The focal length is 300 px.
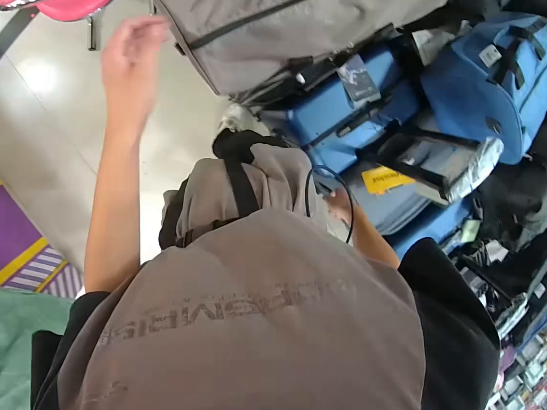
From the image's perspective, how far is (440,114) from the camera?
0.840 m

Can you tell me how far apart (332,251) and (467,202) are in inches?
41.03

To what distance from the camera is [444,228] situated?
1.040 metres

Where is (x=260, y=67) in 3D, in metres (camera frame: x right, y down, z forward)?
(-0.013, -0.234, 0.471)

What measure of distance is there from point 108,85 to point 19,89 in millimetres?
1575

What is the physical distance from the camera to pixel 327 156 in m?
0.847

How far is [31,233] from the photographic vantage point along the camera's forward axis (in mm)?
1364

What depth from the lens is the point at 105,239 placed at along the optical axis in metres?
0.309

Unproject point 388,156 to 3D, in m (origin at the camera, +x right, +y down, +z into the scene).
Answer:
(0.360, -0.143, 0.861)

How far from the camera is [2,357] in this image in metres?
0.590

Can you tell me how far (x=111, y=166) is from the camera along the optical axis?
28.6cm

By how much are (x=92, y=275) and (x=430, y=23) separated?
1.070 meters

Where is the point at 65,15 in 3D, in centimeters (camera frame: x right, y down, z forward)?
(-62.1, -62.4, 63.3)

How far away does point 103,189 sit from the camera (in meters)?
0.293

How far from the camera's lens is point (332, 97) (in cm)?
80.2

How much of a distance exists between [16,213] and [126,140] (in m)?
1.636
